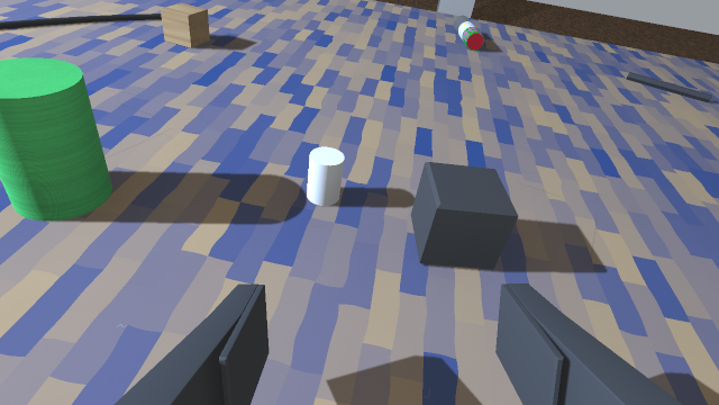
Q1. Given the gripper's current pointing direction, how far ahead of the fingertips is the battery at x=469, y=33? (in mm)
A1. Estimated 357 mm.

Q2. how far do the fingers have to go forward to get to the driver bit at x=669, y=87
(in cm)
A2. Around 32.7 cm forward.

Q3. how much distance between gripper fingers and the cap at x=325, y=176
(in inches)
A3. It measures 3.5 in.

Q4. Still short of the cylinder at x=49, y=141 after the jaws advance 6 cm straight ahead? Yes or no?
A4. no

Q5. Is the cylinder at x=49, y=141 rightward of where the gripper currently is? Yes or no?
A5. no

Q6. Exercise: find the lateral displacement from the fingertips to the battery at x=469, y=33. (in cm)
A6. It's 10.4 cm right.

